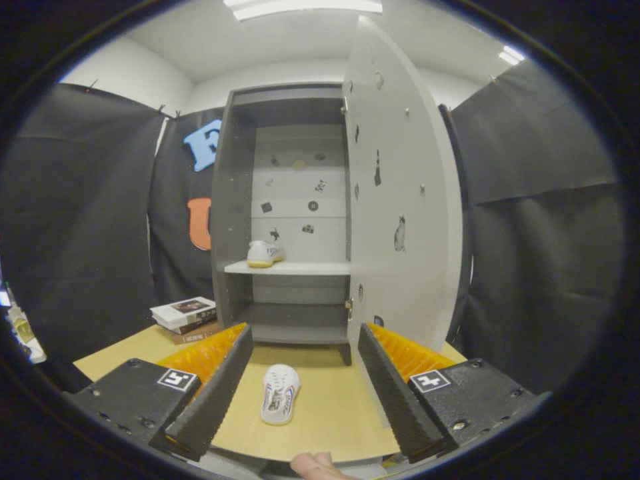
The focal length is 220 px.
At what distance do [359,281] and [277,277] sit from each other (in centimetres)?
39.8

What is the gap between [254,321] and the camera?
0.580 meters

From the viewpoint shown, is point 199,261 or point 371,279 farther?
point 199,261

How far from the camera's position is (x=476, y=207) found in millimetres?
955

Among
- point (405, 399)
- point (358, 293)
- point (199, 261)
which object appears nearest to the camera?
point (405, 399)

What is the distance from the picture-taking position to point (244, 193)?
685mm

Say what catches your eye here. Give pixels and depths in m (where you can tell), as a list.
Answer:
- light wooden counter (331,413)
- tall grey shoe cabinet (234,220): 0.604 m
- pale yellow sole (260,264): 0.515 m

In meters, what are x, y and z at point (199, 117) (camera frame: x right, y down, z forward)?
(-0.714, -0.877, 0.979)

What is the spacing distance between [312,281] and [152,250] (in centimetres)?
92.1

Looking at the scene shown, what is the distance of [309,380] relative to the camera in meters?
0.462

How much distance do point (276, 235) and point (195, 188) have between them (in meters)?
0.608

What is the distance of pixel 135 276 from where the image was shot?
0.821m

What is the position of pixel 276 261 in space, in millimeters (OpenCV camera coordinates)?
(-127, 70, 624)

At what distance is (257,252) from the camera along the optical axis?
1.703ft

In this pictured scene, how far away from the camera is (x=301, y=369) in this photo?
20.41 inches

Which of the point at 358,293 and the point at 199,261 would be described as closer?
the point at 358,293

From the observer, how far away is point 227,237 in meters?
0.560
